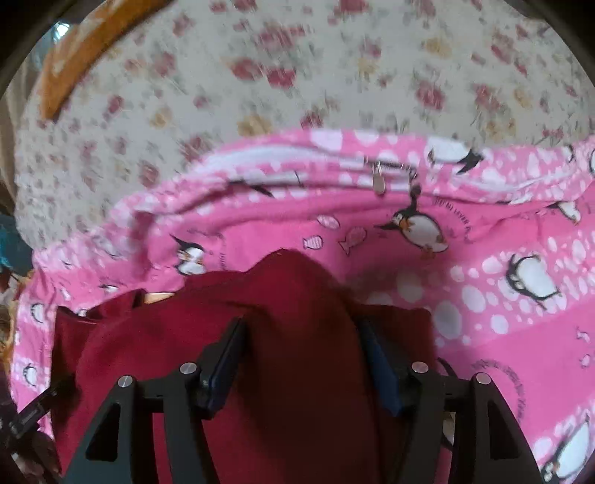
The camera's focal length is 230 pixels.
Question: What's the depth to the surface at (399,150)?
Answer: 118 mm.

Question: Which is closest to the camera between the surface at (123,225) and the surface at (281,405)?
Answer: The surface at (281,405).

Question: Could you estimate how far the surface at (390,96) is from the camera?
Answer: 128 mm.

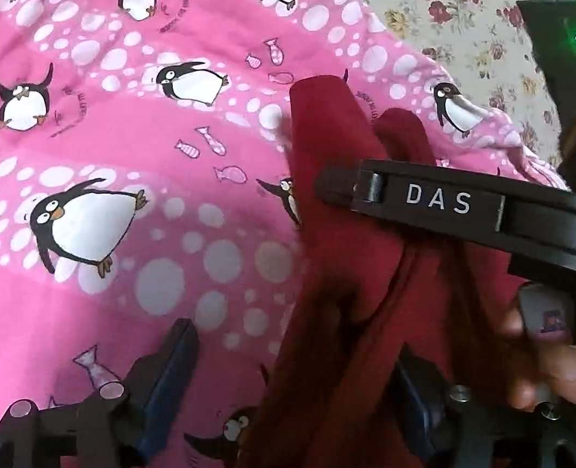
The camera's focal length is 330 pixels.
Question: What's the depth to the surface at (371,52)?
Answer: 237 mm.

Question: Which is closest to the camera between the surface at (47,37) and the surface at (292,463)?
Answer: The surface at (292,463).

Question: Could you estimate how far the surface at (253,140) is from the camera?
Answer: 212 mm.

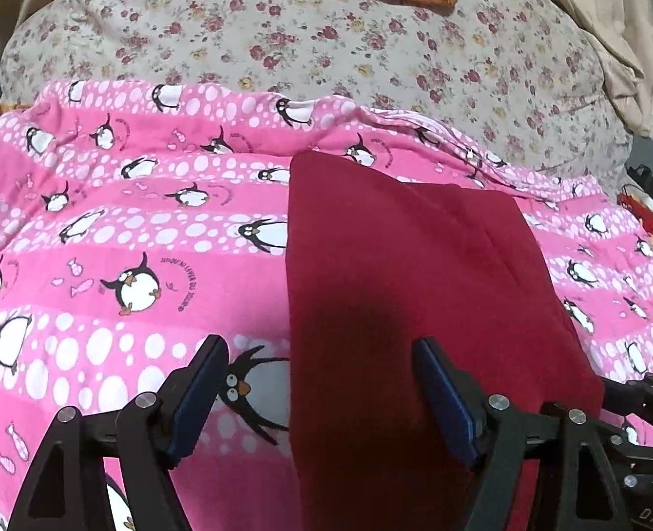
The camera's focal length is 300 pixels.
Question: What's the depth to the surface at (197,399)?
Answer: 82 mm.

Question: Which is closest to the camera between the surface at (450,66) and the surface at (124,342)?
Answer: The surface at (124,342).

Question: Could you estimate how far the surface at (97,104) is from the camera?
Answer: 306 mm.

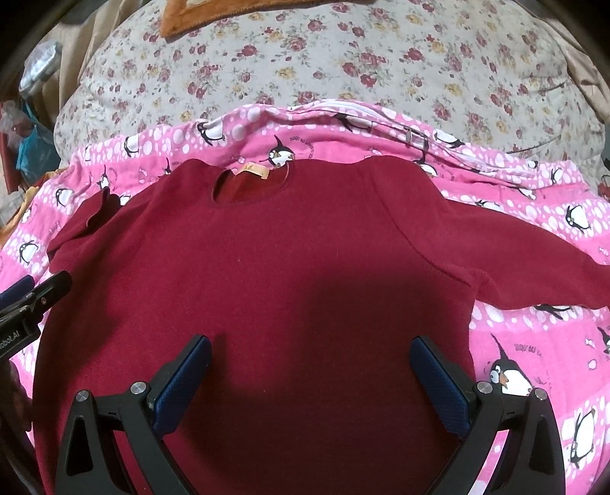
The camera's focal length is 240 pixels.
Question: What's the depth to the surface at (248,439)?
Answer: 86 mm.

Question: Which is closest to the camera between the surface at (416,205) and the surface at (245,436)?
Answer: The surface at (245,436).

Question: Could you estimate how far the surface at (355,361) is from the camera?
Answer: 109 mm.

